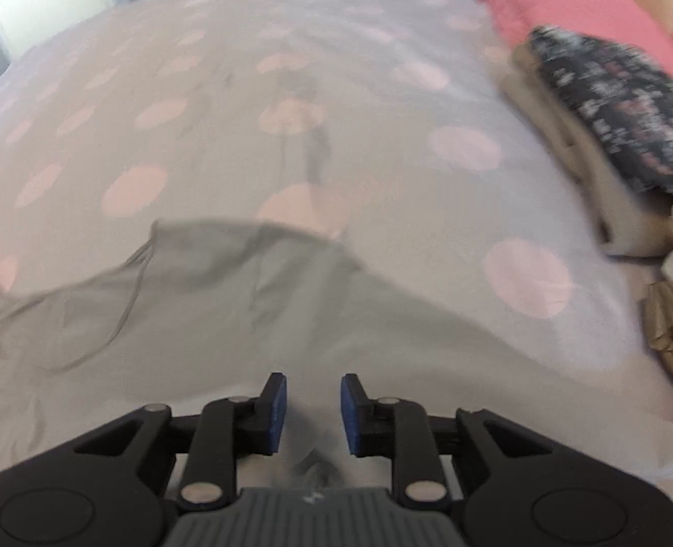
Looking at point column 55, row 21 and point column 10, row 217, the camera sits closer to point column 10, row 217.
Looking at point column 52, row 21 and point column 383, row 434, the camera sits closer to point column 383, row 434.
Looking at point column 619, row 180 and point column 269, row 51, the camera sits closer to point column 619, row 180.
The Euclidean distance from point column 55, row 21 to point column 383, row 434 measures two hundred seventy-six centimetres.
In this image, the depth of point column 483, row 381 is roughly twenty-three centimetres.
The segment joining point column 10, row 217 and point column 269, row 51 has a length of forty-four centimetres.
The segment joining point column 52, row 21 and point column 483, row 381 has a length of two hundred seventy-seven centimetres.
